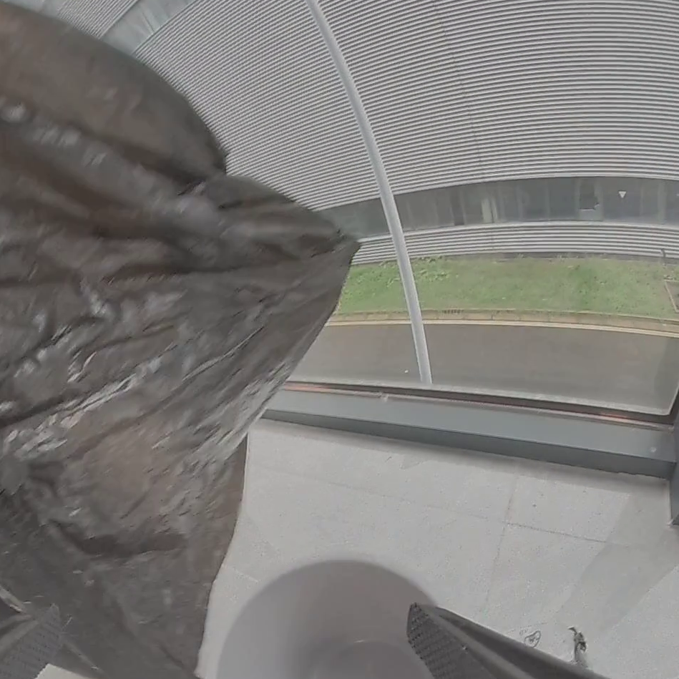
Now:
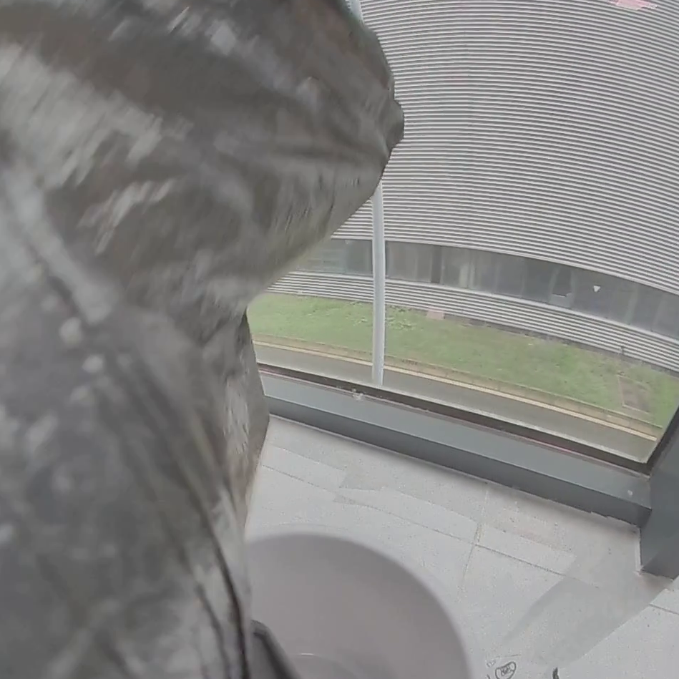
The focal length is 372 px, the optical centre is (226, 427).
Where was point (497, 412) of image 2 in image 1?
[516, 390]
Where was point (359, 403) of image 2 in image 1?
[386, 405]
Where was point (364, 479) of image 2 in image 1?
[401, 476]
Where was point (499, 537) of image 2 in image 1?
[529, 512]
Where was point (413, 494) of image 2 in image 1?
[446, 483]
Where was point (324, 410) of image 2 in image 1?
[355, 417]
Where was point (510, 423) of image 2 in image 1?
[530, 399]
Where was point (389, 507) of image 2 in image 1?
[426, 499]
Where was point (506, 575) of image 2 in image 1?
[538, 548]
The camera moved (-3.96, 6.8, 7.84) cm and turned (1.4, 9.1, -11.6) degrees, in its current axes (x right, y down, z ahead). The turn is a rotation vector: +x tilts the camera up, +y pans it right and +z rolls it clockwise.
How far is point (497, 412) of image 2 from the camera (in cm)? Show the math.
In image 1: (516, 390)
Lens distortion: too large to triangulate
Depth by eye ≈ 52.5 cm
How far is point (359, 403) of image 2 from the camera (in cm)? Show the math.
In image 1: (386, 405)
Lens distortion: too large to triangulate
Depth by eye ≈ 64.2 cm
